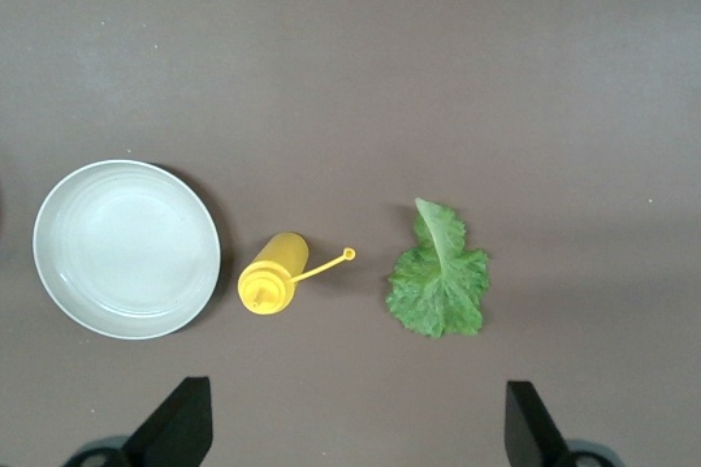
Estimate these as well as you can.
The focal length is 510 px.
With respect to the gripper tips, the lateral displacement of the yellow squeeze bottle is 0.093 m to the left.
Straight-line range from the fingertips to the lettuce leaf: 0.395 m.
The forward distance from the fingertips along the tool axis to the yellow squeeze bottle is 0.252 m.
